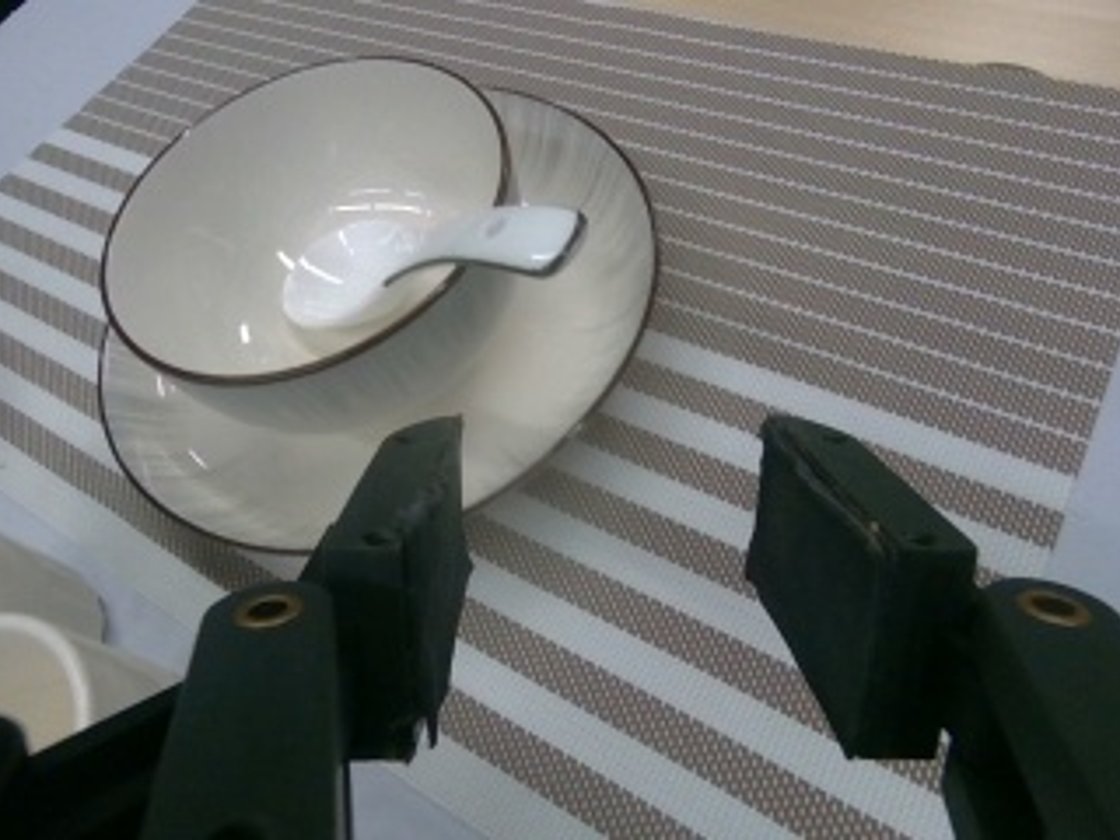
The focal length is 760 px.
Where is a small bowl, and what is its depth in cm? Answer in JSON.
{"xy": [365, 138], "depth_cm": 24.1}
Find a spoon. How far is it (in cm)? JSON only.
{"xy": [369, 253], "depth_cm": 23.7}
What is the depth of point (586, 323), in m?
0.243
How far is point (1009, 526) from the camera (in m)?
0.196
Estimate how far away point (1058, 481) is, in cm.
20.0
